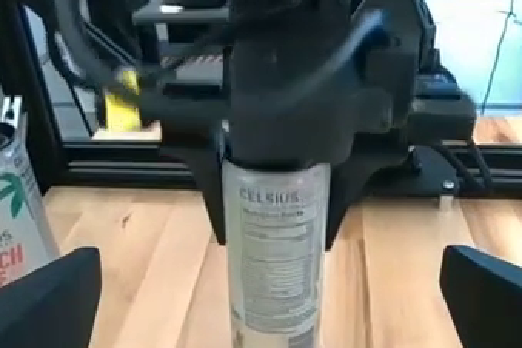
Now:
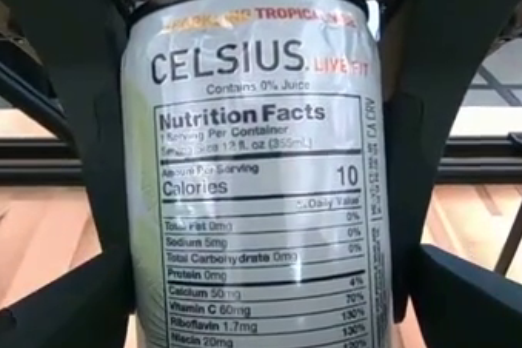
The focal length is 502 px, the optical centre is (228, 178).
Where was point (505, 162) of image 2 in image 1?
out of view
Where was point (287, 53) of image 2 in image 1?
moved
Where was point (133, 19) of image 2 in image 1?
moved
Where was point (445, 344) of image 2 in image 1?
on the gripper
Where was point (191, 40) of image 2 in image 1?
moved
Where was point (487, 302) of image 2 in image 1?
on the gripper
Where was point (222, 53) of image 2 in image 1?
moved
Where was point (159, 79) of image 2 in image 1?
moved
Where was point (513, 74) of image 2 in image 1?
out of view
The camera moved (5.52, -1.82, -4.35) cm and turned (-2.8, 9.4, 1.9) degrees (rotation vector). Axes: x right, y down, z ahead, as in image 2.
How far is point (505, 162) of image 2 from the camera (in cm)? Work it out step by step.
In image 1: out of view, so can't triangulate
Depth by eye ~ 55.7 cm
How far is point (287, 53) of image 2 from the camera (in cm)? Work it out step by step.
In image 1: it moved, so can't triangulate
Depth by eye ~ 8.7 cm
